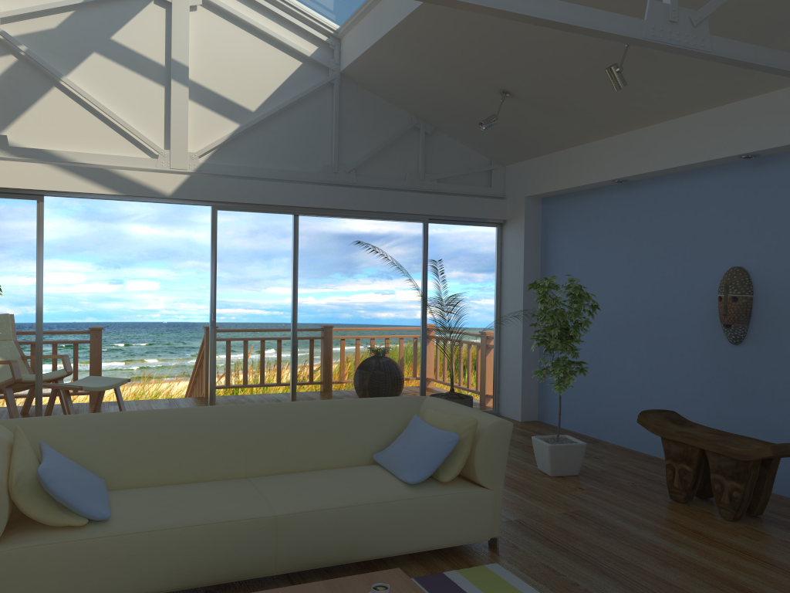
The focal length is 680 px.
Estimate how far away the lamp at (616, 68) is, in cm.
423.9
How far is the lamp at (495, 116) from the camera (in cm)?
550.9
